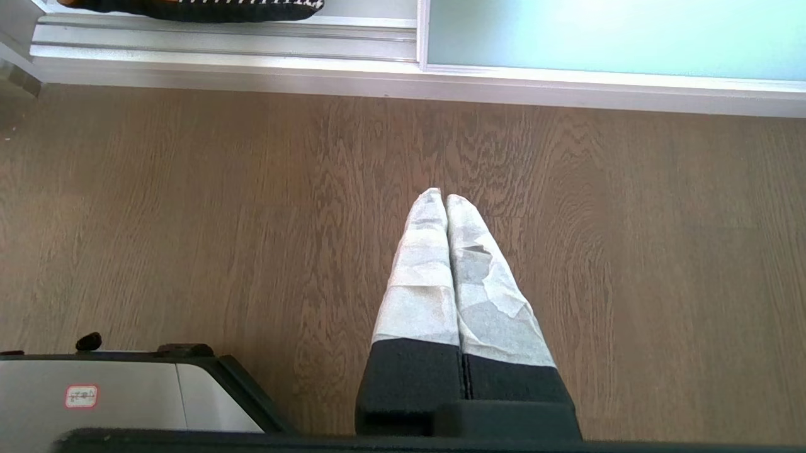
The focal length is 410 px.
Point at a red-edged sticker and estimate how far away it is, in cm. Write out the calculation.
Location: (82, 392)
Endpoints: (65, 396), (97, 396)
Size in pixels = 97 - 65 = 32 px
Physical size ≈ 3.2 cm
Distance = focal length · physical size / size in pixels = 410 · 3.2 / 32 = 41.0 cm
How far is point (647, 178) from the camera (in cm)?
73.9
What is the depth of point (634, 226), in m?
0.721
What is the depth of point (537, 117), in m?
0.763
